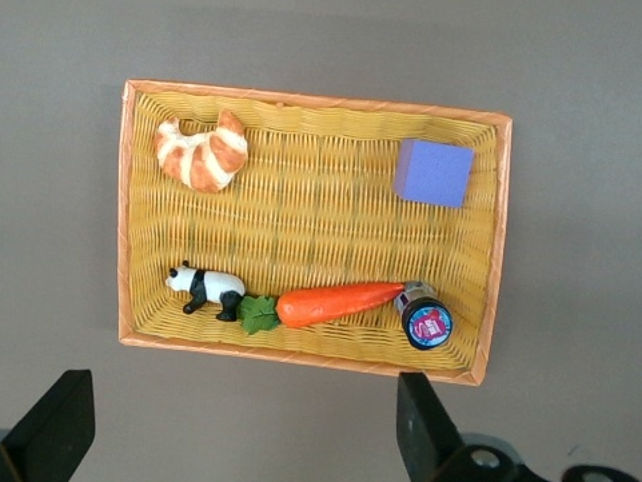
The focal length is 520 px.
Q: I'm curious how wide the basket near 310,215 is.
A) 13 cm
B) 28 cm
A: B
